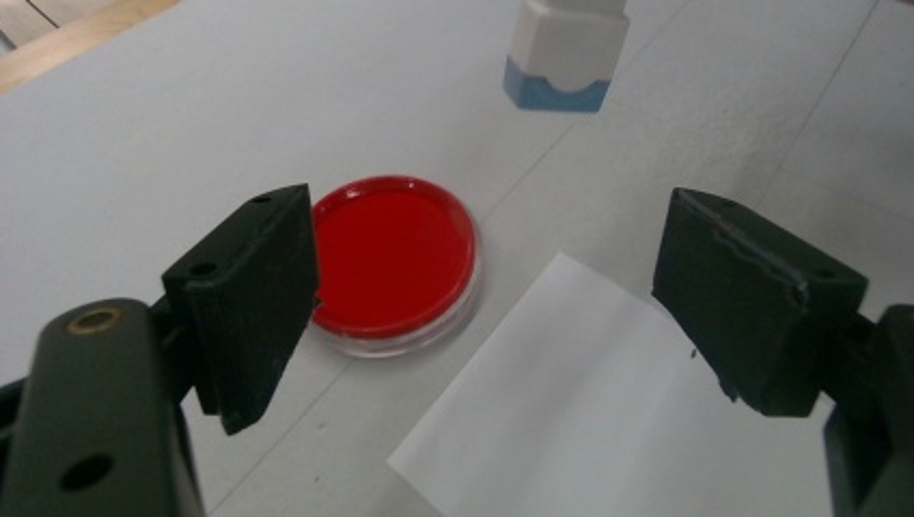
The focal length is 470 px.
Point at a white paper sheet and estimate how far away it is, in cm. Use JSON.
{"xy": [585, 425], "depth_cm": 15.7}
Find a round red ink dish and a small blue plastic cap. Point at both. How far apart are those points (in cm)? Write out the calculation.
Round red ink dish: pixel (395, 229), depth ≈ 19.2 cm
Small blue plastic cap: pixel (531, 91), depth ≈ 11.4 cm
Difference across the image ≈ 5.2 cm
Depth difference = 19.2 - 11.4 = 7.8 cm
Distance = √(difference across the image² + depth difference²) = √(5.2² + 7.8²) = 9.4 cm
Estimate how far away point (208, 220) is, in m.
0.22
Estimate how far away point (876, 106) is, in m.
0.23
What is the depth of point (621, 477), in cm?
14.7
